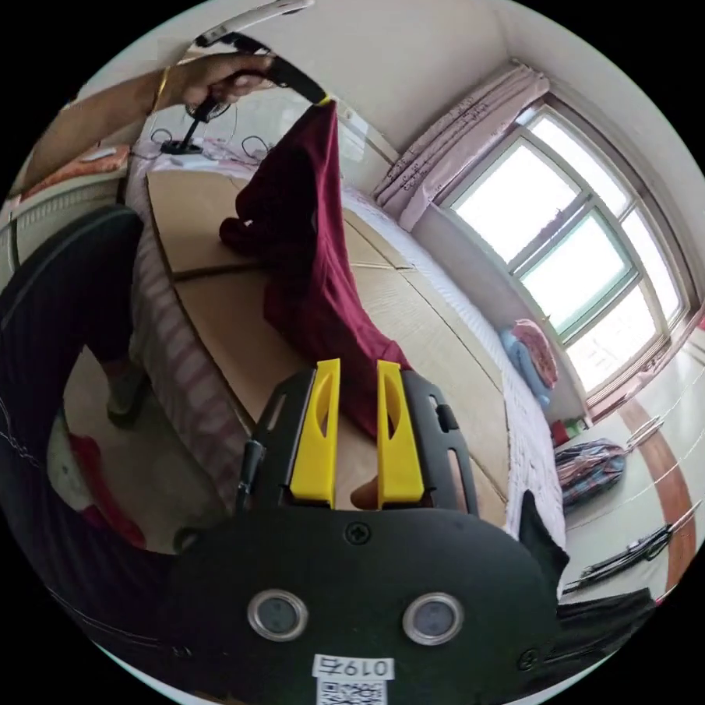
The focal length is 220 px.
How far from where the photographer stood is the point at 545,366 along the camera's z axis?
130.7 centimetres

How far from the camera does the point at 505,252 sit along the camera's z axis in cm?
176.9

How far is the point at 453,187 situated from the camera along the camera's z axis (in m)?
1.743

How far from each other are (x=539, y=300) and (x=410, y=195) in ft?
5.501

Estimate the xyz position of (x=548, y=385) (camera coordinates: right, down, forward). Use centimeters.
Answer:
(155.5, 24.1, 129.3)

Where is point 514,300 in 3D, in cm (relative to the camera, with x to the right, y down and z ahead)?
(150.9, -50.5, 166.9)

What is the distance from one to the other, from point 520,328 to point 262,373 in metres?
1.821

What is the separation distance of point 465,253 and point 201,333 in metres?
2.198

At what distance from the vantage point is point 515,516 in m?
0.344

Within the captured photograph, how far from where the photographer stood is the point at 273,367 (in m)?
0.224

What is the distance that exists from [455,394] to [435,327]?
0.810ft

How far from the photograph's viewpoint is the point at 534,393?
1.357m

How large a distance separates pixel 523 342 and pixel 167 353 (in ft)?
6.252

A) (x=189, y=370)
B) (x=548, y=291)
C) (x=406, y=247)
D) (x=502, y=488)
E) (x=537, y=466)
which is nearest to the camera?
(x=189, y=370)

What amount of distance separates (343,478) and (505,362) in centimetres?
146.2

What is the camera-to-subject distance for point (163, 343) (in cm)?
16.0

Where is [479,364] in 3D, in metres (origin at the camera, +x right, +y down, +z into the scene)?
(0.470, 0.039, 0.723)

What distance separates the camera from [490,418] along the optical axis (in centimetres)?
50.4

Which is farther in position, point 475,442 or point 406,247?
point 406,247

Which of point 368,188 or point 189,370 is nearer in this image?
point 189,370

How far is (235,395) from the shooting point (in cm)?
18.2

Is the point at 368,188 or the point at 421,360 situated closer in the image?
the point at 421,360

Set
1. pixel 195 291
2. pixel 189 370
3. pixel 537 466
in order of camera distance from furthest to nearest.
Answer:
pixel 537 466
pixel 195 291
pixel 189 370
